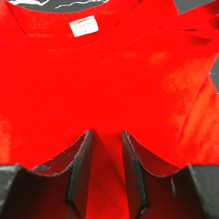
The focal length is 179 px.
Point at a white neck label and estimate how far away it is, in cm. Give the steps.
Location: (84, 26)
Edge pixels: (71, 30), (96, 22)
Apparent span = sqrt((96 - 71)^2 + (30 - 22)^2) = 26 px
Physical span ≈ 2.8 cm
Distance = focal length * physical span / apparent span = 179 * 2.8 / 26 = 19.3 cm
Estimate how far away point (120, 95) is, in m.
0.18
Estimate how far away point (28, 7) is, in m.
0.19
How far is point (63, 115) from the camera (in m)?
0.16
